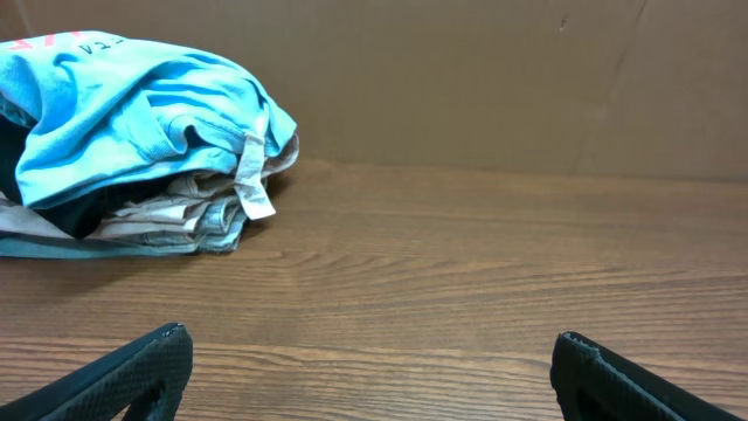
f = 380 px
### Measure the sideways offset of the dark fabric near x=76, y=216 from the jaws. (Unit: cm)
Left: 23.0 centimeters

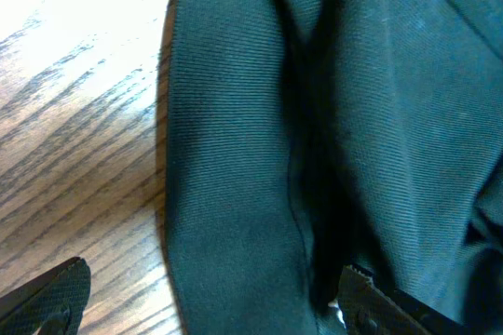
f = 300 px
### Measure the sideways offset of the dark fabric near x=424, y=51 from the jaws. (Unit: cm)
Right: 8.1 centimeters

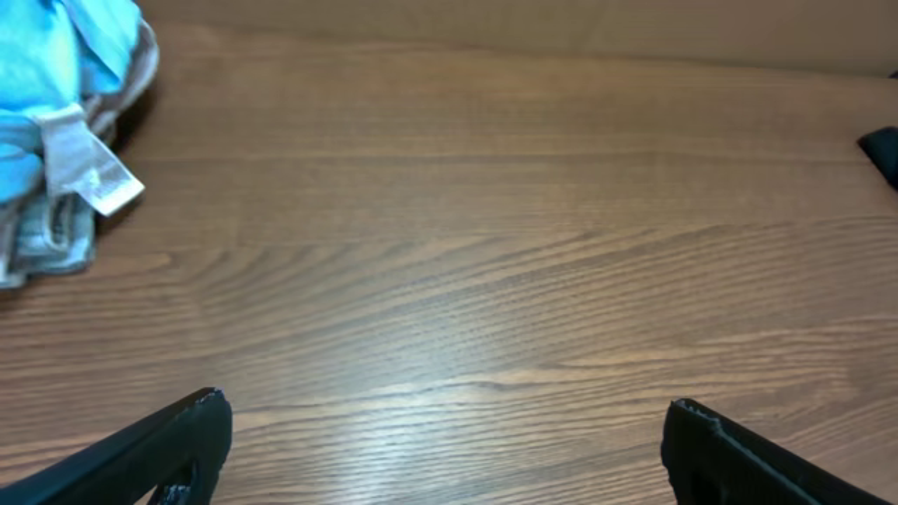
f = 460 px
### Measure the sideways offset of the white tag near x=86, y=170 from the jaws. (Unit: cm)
Left: 21.8 centimeters

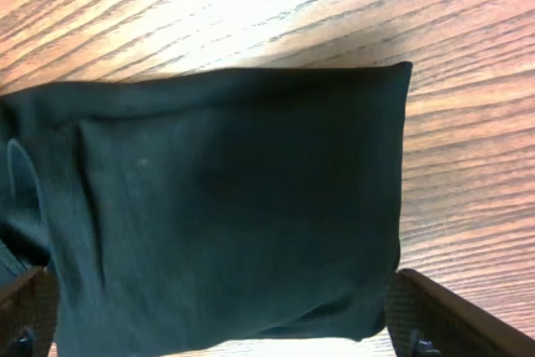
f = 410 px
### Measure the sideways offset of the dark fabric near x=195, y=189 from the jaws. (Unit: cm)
Left: 1.3 centimeters

